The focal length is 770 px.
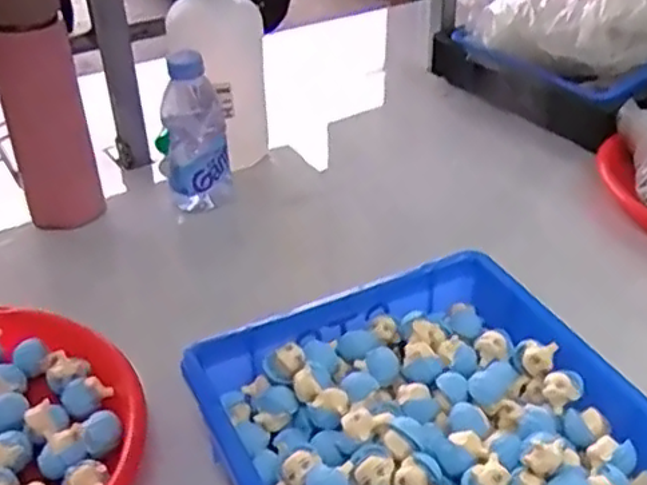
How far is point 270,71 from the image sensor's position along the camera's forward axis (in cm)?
115.9

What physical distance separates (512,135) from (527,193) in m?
0.075

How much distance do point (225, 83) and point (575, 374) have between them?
414 millimetres

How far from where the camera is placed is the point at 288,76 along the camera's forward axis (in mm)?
1191

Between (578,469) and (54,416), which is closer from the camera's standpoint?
(578,469)

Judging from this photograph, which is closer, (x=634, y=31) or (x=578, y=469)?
(x=578, y=469)

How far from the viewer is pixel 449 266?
0.588 meters

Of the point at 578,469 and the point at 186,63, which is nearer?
the point at 578,469

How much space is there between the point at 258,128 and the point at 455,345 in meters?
0.367

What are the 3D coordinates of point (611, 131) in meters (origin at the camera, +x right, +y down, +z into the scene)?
(0.305, -0.117, 0.787)

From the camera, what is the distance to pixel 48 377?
559mm

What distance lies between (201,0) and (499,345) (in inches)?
17.14

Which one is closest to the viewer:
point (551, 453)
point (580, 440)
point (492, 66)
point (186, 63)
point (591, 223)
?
point (551, 453)

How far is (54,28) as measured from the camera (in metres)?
0.632

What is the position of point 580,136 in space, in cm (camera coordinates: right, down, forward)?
(27.6, -11.3, 80.0)

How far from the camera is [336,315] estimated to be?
55.7cm

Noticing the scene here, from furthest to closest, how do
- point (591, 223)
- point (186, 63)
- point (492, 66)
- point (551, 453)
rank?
point (492, 66), point (591, 223), point (186, 63), point (551, 453)

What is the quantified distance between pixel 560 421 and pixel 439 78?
58.6 cm

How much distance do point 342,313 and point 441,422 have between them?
0.107 metres

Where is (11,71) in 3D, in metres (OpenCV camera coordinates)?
(-0.275, -0.152, 0.695)

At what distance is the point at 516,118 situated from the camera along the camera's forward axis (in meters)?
0.851

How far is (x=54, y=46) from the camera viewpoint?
2.150ft

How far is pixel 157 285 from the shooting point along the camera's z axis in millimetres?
988
